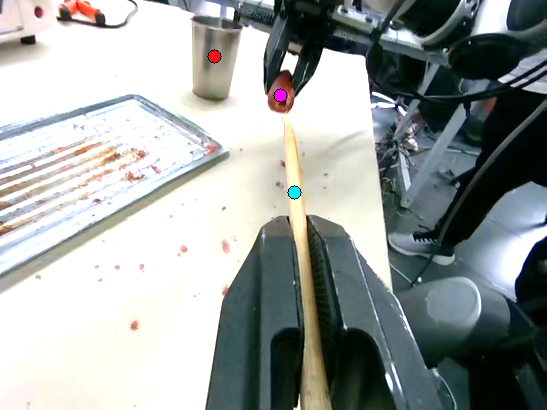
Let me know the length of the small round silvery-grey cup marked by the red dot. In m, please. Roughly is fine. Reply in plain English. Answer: The maximum extent of the small round silvery-grey cup marked by the red dot is roughly 0.10 m.
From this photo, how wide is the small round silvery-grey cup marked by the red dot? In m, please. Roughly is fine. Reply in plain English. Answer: Measured across, the small round silvery-grey cup marked by the red dot comes to 0.05 m.
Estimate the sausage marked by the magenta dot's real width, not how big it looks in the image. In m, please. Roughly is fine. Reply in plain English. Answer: Edge to edge, the sausage marked by the magenta dot spans 0.02 m.
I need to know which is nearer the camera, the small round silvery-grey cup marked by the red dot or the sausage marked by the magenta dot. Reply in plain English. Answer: Measured from the camera, the closer of the small round silvery-grey cup marked by the red dot and the sausage marked by the magenta dot is the sausage.
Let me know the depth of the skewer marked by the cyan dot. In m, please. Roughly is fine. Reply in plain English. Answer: The distance between the camera and the skewer marked by the cyan dot comes out to 0.11 m.
